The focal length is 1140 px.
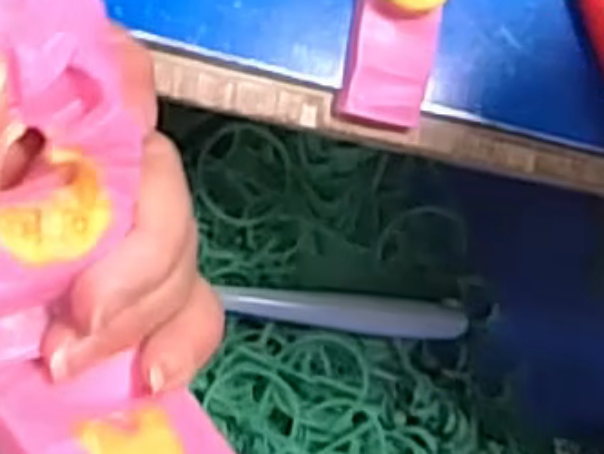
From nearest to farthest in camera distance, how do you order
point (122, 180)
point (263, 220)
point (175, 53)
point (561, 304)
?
point (122, 180) → point (175, 53) → point (263, 220) → point (561, 304)

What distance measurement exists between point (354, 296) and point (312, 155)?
0.06 m

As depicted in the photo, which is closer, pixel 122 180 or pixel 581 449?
pixel 122 180

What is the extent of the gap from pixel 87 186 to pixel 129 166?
0.040 ft

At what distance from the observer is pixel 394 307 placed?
0.43 metres

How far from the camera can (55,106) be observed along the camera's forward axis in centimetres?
23.1

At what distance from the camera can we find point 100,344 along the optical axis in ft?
0.82

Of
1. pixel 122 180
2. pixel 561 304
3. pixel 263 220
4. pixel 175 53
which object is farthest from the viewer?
pixel 561 304

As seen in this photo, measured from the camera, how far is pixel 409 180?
1.440 feet

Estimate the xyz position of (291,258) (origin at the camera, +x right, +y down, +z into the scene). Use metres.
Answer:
(-0.004, 0.012, 0.424)

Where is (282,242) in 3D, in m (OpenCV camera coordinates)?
(-0.007, 0.006, 0.419)

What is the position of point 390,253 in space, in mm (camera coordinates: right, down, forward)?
(34, 10, 444)

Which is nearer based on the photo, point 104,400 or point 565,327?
point 104,400

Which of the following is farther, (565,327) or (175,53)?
(565,327)

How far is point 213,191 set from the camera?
0.41m

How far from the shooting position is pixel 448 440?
0.44 metres

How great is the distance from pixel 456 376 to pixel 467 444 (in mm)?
26

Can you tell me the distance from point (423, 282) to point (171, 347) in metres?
0.20

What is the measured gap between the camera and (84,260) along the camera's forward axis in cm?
23.4

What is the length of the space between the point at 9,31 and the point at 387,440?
0.866ft

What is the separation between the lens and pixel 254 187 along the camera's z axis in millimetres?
414

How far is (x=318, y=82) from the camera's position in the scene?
301 millimetres

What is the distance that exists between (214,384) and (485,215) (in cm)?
12.6
